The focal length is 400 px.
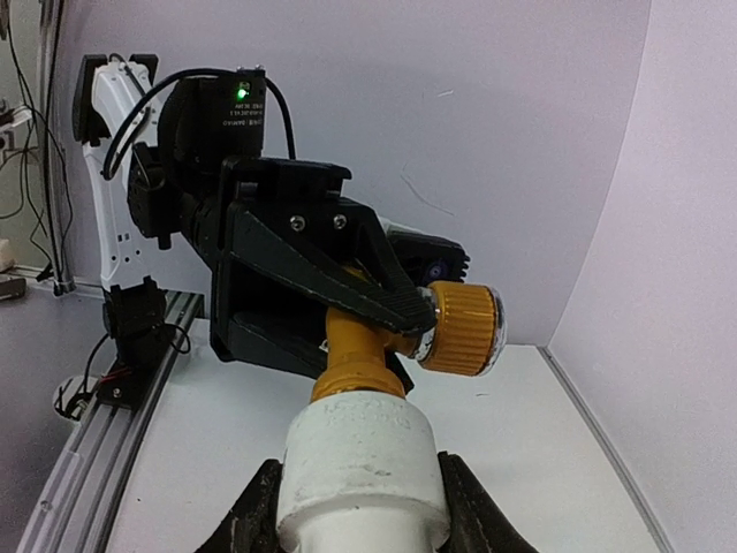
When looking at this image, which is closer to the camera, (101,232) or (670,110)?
(101,232)

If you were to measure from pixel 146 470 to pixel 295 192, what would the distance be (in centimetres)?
42.8

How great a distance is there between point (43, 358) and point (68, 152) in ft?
1.211

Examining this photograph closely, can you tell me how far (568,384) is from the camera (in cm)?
71.8

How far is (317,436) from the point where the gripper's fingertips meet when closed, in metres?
0.022

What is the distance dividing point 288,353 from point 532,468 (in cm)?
51.5

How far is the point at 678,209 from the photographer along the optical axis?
0.504 metres

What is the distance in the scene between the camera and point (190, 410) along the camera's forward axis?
0.510 meters

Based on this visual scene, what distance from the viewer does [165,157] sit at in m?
0.228

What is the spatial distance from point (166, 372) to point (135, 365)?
55 millimetres

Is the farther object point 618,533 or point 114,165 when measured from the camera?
point 618,533

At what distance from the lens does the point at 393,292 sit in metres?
0.140

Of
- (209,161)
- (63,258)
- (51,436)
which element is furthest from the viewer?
(63,258)

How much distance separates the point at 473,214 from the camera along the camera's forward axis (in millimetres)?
687

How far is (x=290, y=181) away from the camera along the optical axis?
0.578 ft

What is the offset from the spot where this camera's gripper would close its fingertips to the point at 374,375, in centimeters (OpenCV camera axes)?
(0.2, -2.5, 1.2)

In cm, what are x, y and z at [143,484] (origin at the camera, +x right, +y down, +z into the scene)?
(-26.1, 25.0, 38.4)

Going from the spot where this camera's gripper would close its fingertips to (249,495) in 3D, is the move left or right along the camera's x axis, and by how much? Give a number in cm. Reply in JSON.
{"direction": "left", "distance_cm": 2.6}

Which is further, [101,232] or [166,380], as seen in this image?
[166,380]

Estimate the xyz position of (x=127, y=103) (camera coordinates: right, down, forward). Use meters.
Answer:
(-0.219, -0.164, 0.305)

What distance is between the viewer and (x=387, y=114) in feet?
1.971

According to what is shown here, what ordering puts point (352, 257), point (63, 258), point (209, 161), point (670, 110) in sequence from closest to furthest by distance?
point (352, 257) < point (209, 161) < point (670, 110) < point (63, 258)

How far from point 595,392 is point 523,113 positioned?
1.774 ft

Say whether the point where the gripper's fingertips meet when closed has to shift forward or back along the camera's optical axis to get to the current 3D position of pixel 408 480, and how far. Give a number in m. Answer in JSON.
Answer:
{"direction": "back", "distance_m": 0.021}

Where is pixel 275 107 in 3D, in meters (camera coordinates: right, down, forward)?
(-0.133, -0.267, 0.579)

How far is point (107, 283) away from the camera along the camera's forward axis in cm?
44.2

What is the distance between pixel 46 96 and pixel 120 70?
1.142 feet
